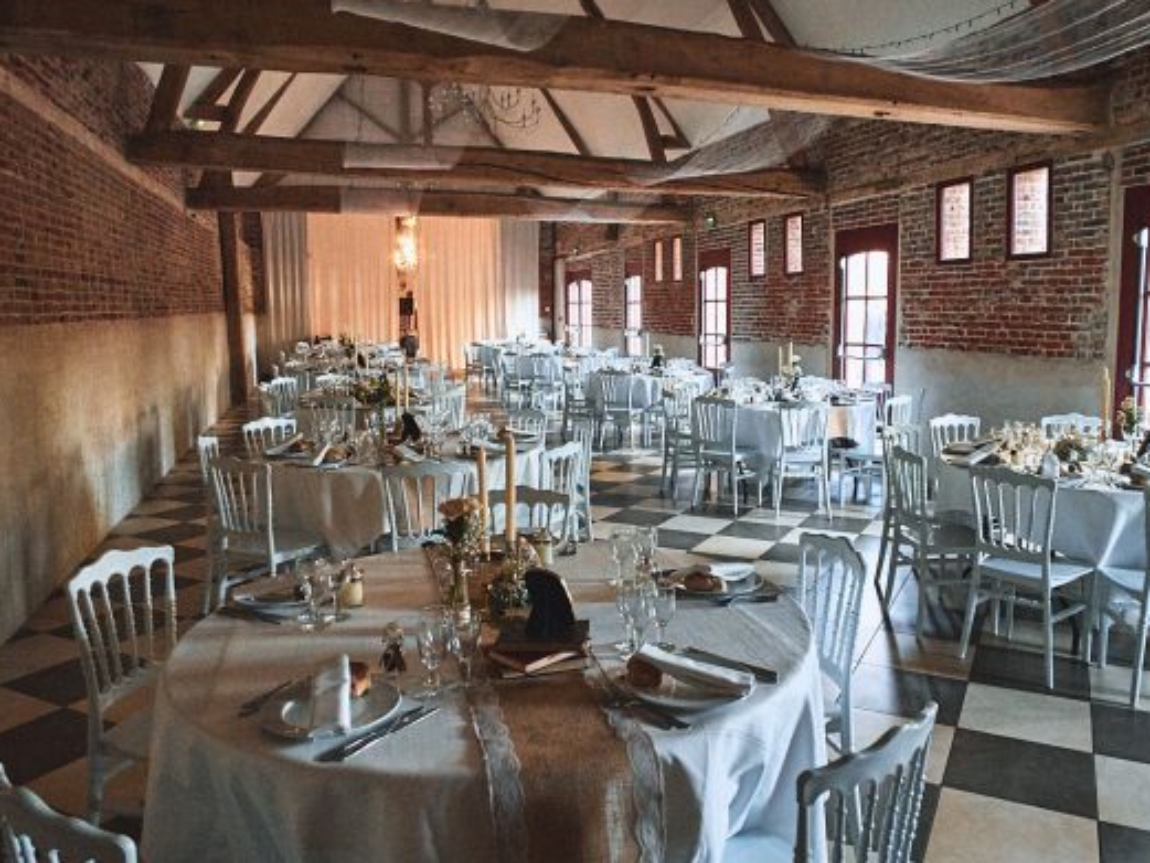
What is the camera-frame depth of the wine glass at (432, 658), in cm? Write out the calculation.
Opposite edges: (435, 612), (426, 694)
Real size across the line of sight ≈ 17.1 cm
Size in the image = √((435 - 426)² + (694 - 612)²) = 82 px
Focal length ≈ 860 px
Depth = focal length × real size / size in the image = 860 × 17.1 / 82 = 179.3 cm
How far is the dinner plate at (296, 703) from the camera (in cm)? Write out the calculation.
Opposite edges: (260, 712), (398, 712)
Real size across the line of sight ≈ 26.2 cm
Size in the image = 398 - 260 = 138 px
Depth = focal length × real size / size in the image = 860 × 26.2 / 138 = 163.3 cm
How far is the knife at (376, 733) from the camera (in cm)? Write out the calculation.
Opposite edges: (318, 762), (432, 704)
Real size across the line of sight ≈ 23.1 cm
Size in the image = √((432 - 318)² + (762 - 704)²) = 128 px
Depth = focal length × real size / size in the image = 860 × 23.1 / 128 = 155.2 cm
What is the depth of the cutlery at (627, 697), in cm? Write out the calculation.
Opposite edges: (591, 655), (688, 724)
Real size across the line of sight ≈ 23.5 cm
Size in the image = √((688 - 591)² + (724 - 655)²) = 119 px
Depth = focal length × real size / size in the image = 860 × 23.5 / 119 = 169.8 cm
